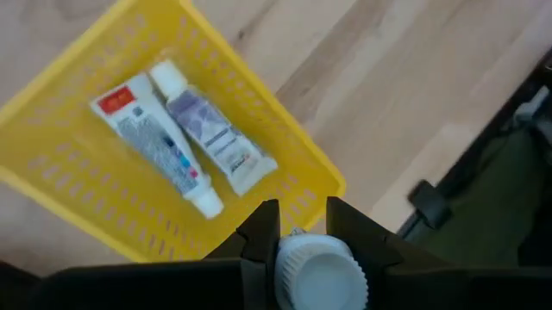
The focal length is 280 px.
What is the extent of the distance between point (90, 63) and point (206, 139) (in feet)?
0.227

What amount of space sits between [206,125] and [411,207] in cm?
22.7

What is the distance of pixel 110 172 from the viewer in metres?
0.181

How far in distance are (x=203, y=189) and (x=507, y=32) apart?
1.045 feet

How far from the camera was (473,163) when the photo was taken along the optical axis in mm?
300

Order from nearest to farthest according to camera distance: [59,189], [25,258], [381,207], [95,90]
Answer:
[59,189]
[95,90]
[25,258]
[381,207]

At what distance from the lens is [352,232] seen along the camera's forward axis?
0.076 metres

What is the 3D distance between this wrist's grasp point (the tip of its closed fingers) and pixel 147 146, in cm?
10.8

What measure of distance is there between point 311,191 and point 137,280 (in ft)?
0.509

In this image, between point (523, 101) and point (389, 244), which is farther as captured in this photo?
point (523, 101)

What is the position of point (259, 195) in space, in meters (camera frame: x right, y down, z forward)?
(-0.015, 0.029, 0.214)

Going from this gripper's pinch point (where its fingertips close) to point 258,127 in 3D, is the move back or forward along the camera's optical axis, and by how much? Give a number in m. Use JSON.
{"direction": "forward", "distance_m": 0.088}

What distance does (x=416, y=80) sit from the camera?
0.817 ft

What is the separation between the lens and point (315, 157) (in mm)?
170

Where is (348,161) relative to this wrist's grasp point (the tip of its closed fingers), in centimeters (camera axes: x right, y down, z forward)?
(5.2, -1.6, 13.8)

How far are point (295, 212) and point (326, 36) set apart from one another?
134mm

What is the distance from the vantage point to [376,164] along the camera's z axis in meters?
0.259

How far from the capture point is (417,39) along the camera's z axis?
23.9 centimetres

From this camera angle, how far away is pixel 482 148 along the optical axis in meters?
0.298

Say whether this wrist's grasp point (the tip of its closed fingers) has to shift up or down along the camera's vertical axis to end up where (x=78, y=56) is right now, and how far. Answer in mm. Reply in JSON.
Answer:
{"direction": "up", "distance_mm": 64}

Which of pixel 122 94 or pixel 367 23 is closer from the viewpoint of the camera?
pixel 122 94

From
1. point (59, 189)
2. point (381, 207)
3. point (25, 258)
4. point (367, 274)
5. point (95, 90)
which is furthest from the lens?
point (381, 207)

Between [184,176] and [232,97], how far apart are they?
0.201ft

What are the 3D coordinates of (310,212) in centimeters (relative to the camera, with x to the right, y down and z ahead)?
(2.0, 3.5, 17.9)

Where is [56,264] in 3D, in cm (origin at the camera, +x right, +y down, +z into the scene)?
(-15.4, 7.4, 19.2)

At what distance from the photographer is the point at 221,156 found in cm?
17.4
